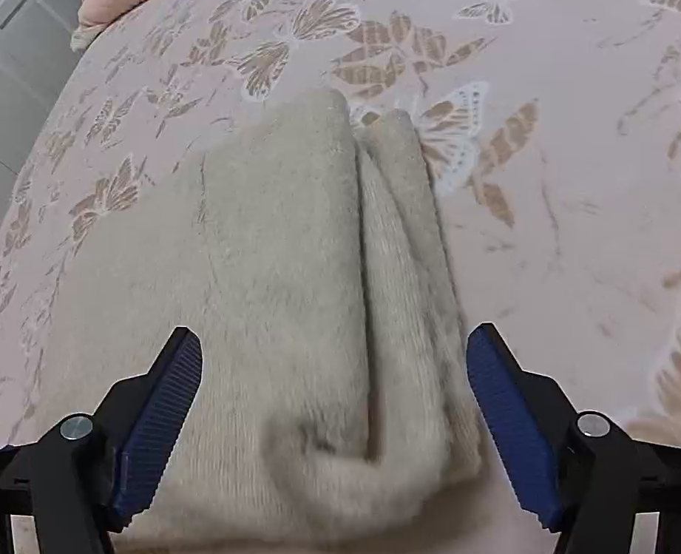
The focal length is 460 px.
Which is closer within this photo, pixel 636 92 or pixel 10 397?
pixel 636 92

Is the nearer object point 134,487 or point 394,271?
point 134,487

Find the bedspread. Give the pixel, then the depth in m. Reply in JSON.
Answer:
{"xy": [664, 166], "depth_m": 0.186}

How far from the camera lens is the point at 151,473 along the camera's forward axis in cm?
8.2

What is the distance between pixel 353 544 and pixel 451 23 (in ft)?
1.154

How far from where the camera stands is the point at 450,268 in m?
0.229

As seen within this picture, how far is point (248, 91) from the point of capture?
1.328 feet

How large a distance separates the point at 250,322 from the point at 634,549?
0.194 m

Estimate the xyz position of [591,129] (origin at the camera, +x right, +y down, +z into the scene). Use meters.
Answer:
(0.140, -0.078, 0.217)

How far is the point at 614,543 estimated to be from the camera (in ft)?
0.167

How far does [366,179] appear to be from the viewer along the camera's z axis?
0.204 metres

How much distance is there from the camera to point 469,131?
259 mm

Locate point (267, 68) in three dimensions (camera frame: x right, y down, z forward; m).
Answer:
(-0.071, -0.200, 0.405)

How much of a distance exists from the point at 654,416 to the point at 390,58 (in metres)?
0.301

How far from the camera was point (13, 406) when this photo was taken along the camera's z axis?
382 millimetres

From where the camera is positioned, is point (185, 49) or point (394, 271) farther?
point (185, 49)

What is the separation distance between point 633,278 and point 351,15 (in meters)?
0.341

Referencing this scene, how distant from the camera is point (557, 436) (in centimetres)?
7.6
